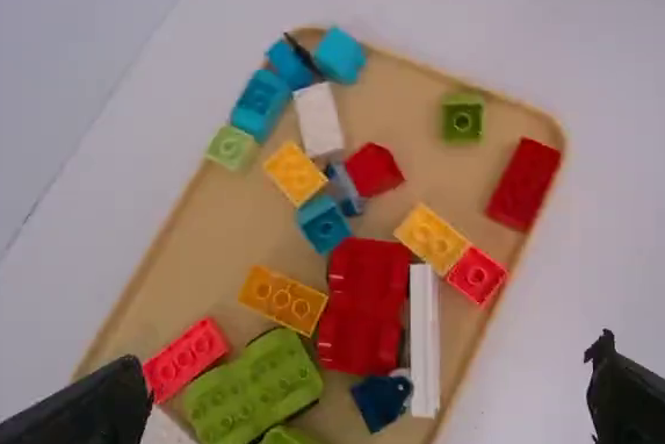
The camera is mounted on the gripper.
What's the fingertip-to-target distance if the target is the small red brick at (x=476, y=274)? Give it in millimetres.
Answer: 240 mm
Tell me the along-axis distance from the gripper's tips to the long red block at (x=523, y=181). Give it in millimetres.
Answer: 239 mm
How much do the fingers need to go left or right to get in line with the tan tray at (x=245, y=238)? Give it in millimetres.
Answer: 100 mm left
For the next grasp on the long red block at (x=523, y=181), shift left or shift right?
Answer: right
How far is it, along the gripper's heading, from the fingertips to the tan tray at (x=245, y=238)? Give it in millimetres.
Answer: 257 mm
